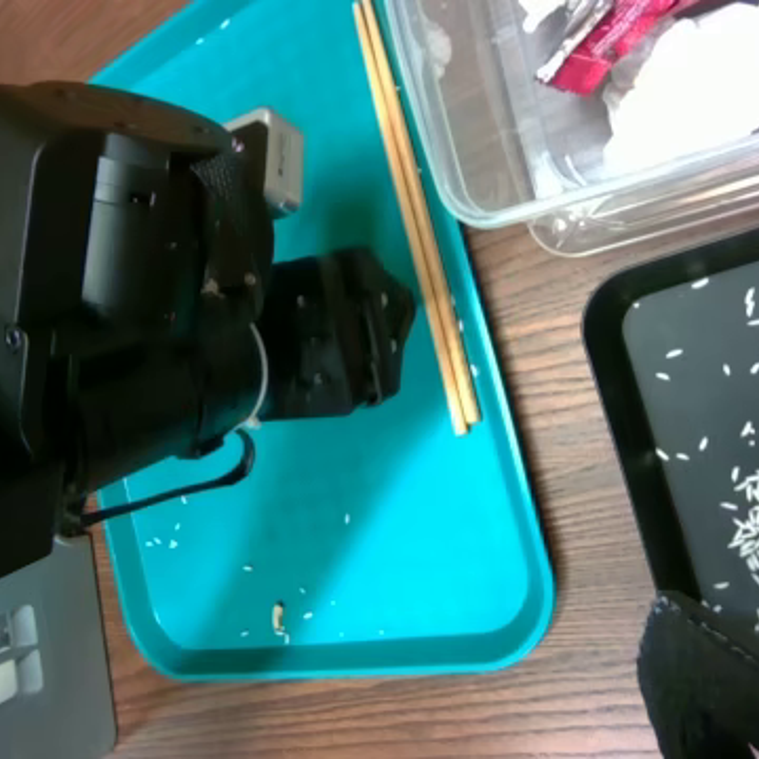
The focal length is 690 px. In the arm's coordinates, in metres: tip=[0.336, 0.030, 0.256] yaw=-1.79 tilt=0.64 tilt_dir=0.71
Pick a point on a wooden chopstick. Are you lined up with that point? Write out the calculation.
Wooden chopstick: pixel (458, 388)
Going straight down, the gripper lands at: (602, 422)
Gap right in the picture ~ -0.070 m
Gap up in the picture ~ 0.013 m
Picture right, in the arm's axes = (cos(yaw), sin(yaw)) = (cos(-1.79), sin(-1.79)) = (-0.217, -0.976)
Picture up, in the arm's axes = (-sin(yaw), cos(yaw)) = (0.976, -0.217)
Move = gap right * picture right + gap up * picture up = -0.070 * (-0.217, -0.976) + 0.013 * (0.976, -0.217) = (0.028, 0.065) m
Goal = tip + move = (0.336, 0.030) + (0.028, 0.065) = (0.364, 0.095) m
Length of the move = sqrt(0.028**2 + 0.065**2) = 0.071 m
Lined up (within 0.02 m)? 0.071 >= 0.02, so no
